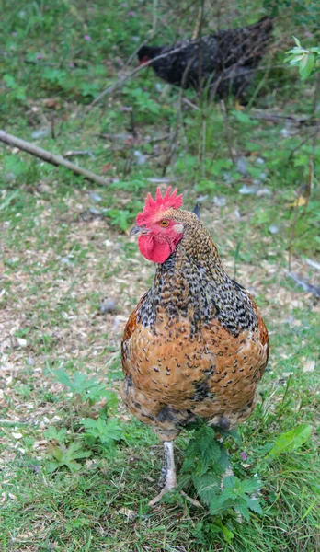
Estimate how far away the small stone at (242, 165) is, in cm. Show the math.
Endpoints: (241, 157), (242, 174)
Actual size ≈ 16.7 cm
Apparent size = √((242 - 241)² + (174 - 157)²) = 17 px
Focal length ≈ 630 px
Depth = focal length × actual size / apparent size = 630 × 16.7 / 17 = 618.9 cm
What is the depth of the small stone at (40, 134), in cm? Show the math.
Endpoints: (31, 136), (49, 131)
Actual size ≈ 19.0 cm
Apparent size = √((49 - 31)² + (136 - 131)²) = 19 px
Depth = focal length × actual size / apparent size = 630 × 19.0 / 19 = 630.0 cm
